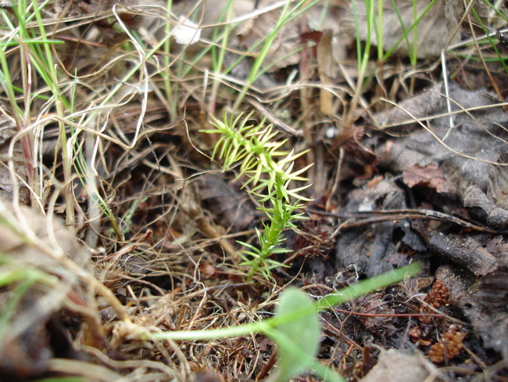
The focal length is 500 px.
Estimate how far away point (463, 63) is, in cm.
15.3
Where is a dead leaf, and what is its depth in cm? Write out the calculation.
Location: (326, 71)
Endpoints: (325, 30), (327, 114)
Apparent span = √((327 − 325)² + (114 − 30)²) = 84 px
Actual span ≈ 2.6 cm
Depth = focal length × actual span ÷ apparent span = 500 × 2.6 ÷ 84 = 15.5 cm
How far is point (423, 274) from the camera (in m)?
0.125
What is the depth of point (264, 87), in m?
0.163
